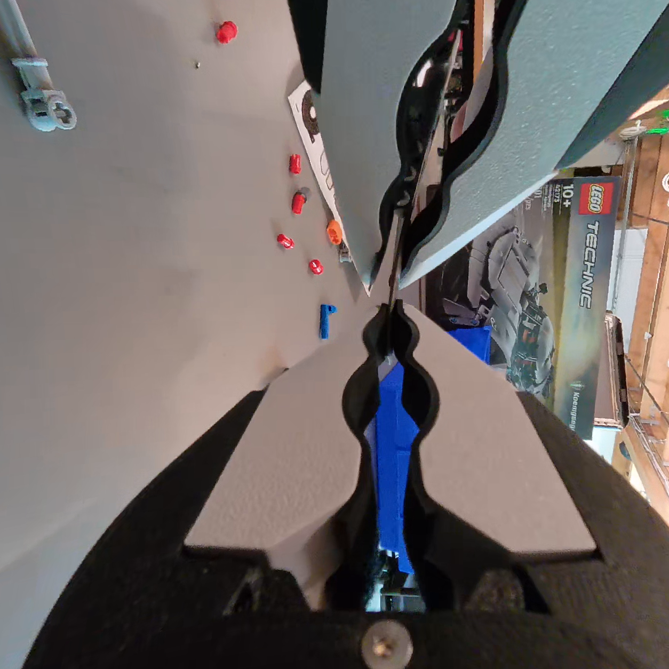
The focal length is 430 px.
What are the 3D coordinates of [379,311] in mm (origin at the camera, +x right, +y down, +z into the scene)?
(14, -6, 124)

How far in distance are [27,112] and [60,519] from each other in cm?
11.1

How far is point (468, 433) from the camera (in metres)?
0.08

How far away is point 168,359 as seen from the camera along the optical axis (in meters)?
0.17

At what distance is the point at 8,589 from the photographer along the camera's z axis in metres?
0.12

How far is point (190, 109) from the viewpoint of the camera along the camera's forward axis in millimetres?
180

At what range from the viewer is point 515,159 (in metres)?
0.10

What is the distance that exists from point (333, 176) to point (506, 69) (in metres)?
0.05

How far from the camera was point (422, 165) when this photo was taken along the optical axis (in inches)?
4.84

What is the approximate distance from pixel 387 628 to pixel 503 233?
626 millimetres

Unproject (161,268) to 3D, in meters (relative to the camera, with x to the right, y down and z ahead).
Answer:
(-0.060, -0.023, 0.169)

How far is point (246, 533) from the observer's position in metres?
0.07

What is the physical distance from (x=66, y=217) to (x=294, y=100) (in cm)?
16.1

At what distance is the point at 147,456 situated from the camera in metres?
0.16

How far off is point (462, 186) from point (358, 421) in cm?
6.5

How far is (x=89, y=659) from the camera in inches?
2.15

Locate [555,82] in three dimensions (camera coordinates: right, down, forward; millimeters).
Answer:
(47, -53, 87)
